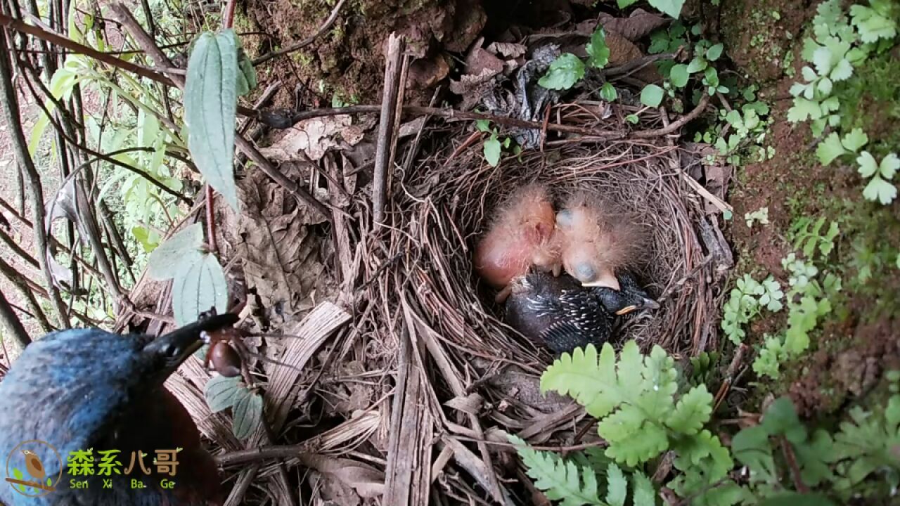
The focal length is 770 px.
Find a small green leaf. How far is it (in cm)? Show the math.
Pixel: (214, 109)
Edge pixels: (211, 34), (233, 208)
Span in pixels = √((233 - 211)² + (208 - 34)²) = 175 px
True span ≈ 4.5 cm
Depth = focal length · true span / span in pixels = 770 · 4.5 / 175 = 19.8 cm
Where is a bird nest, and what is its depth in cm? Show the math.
Pixel: (465, 313)
Edge pixels: (383, 499), (675, 126)
Span in pixels = √((675 - 383)² + (499 - 126)²) = 474 px
True span ≈ 17.5 cm
Depth = focal length · true span / span in pixels = 770 · 17.5 / 474 = 28.4 cm
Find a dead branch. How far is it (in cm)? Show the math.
Pixel: (386, 124)
Edge pixels: (375, 223), (395, 34)
Span in pixels = √((395 - 375)² + (223 - 34)²) = 190 px
True span ≈ 6.6 cm
Depth = focal length · true span / span in pixels = 770 · 6.6 / 190 = 26.7 cm
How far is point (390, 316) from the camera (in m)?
0.27
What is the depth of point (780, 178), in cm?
24.3
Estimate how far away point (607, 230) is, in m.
0.32
